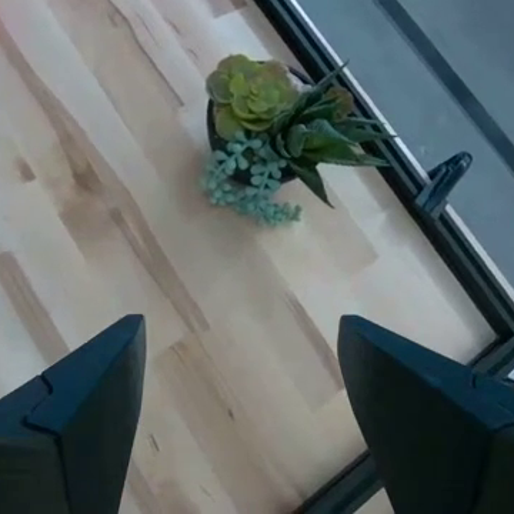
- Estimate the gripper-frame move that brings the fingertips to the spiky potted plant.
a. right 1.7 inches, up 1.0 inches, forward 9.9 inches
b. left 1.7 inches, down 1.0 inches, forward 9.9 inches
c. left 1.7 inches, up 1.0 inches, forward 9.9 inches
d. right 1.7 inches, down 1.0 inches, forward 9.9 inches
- a
